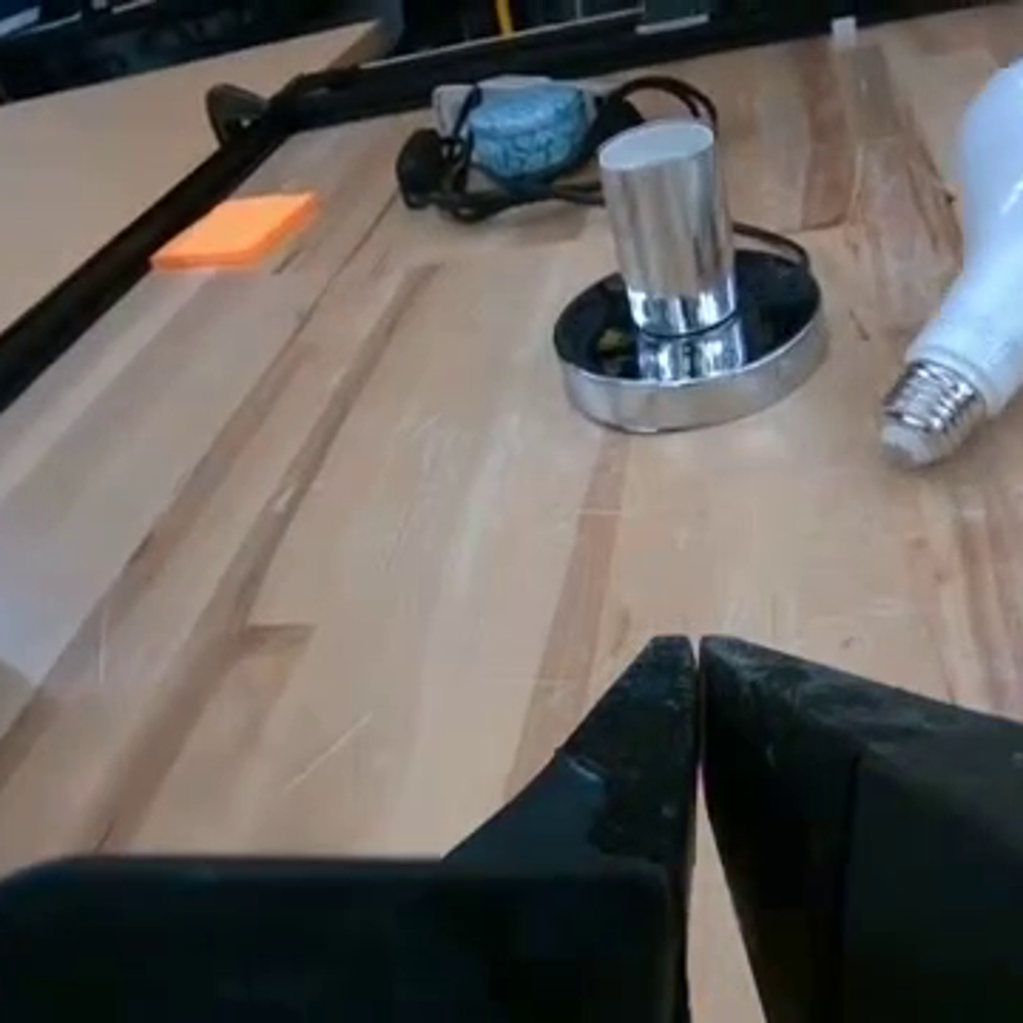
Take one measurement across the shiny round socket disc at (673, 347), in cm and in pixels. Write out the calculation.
True size ~ 9.0 cm
Edge pixels: (562, 370), (819, 319)
Size in the image = sqrt((819 - 562)**2 + (370 - 319)**2) = 262 px
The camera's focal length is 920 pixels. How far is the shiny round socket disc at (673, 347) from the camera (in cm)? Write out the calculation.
Depth = focal length * true size / size in the image = 920 * 9.0 / 262 = 31.6 cm
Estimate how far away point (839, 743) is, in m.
0.067
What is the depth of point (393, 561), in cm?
28.8
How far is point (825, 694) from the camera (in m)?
0.083
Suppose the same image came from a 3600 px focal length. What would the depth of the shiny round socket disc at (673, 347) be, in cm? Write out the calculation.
Depth = focal length * true size / size in the image = 3600 * 9.0 / 262 = 123.7 cm
